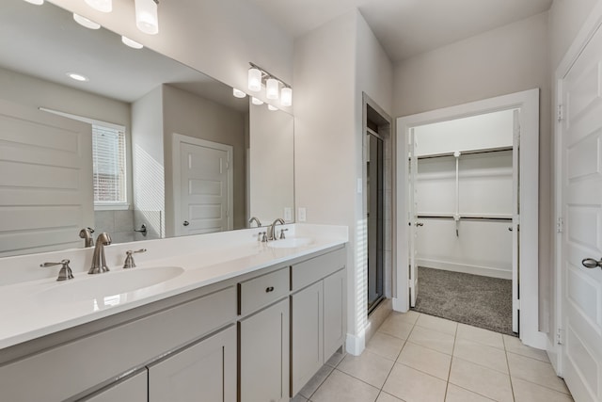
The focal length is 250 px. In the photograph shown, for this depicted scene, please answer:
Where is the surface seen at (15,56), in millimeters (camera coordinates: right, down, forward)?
(-1124, -567, 981)

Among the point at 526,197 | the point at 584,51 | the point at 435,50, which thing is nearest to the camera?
the point at 584,51

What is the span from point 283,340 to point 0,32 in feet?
5.86

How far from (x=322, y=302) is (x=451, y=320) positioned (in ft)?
5.53

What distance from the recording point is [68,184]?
1.10 m

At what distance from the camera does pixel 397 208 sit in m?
2.67

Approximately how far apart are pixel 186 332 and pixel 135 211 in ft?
2.43

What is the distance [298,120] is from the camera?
2.28 m

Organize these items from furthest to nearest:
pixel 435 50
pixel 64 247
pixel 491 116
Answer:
pixel 491 116 → pixel 435 50 → pixel 64 247

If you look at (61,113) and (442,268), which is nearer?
(61,113)

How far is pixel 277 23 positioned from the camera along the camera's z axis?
2123mm

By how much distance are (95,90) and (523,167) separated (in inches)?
117

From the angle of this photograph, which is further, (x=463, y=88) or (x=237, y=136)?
(x=463, y=88)

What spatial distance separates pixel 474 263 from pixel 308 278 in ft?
11.8

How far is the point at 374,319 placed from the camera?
2.30m

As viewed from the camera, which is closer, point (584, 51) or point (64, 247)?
point (64, 247)

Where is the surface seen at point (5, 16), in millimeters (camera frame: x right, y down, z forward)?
(-1145, -714, 964)

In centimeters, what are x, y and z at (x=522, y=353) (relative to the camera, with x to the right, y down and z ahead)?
(174, 119, 195)

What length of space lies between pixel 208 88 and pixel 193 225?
3.00 feet

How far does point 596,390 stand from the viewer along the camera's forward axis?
1.22 metres

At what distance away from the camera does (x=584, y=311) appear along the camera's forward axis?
1.33 m

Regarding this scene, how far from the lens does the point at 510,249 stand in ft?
11.9

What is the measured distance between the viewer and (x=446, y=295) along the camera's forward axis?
312cm
